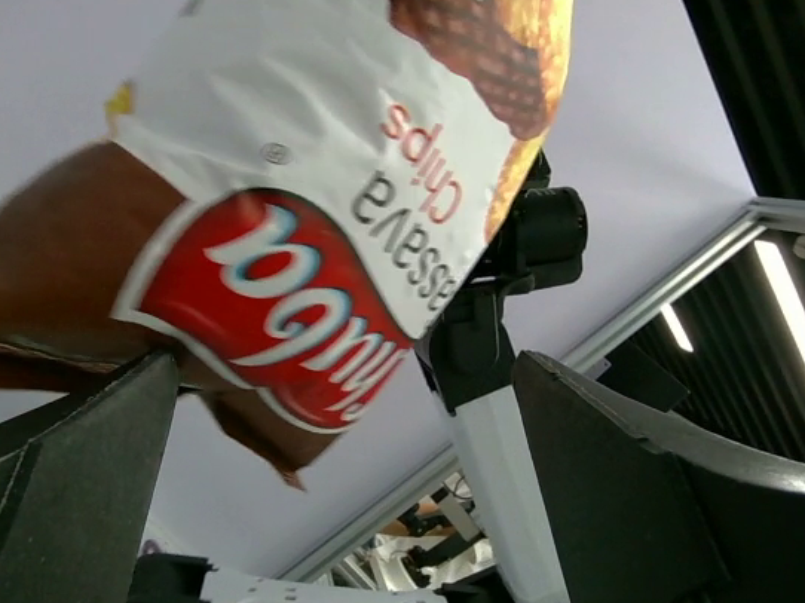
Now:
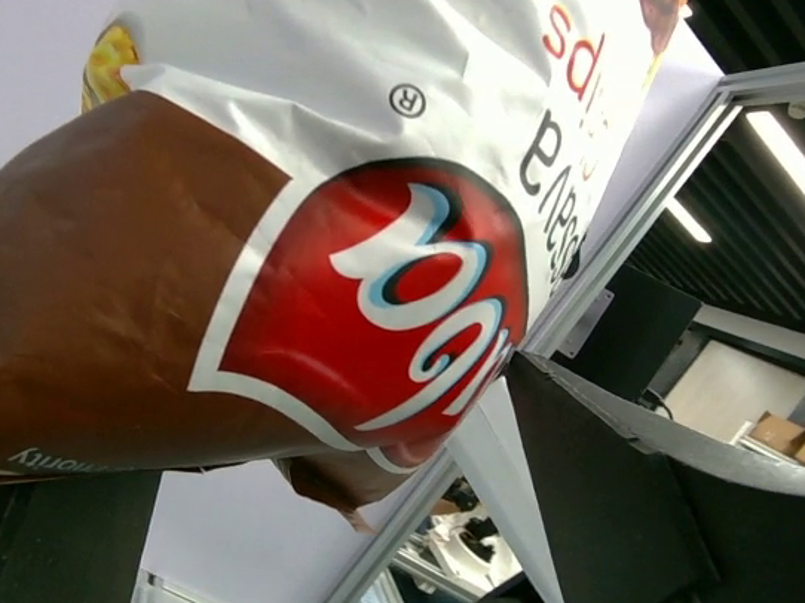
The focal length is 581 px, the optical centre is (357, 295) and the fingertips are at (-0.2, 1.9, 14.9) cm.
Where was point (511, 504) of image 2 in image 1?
[502, 499]
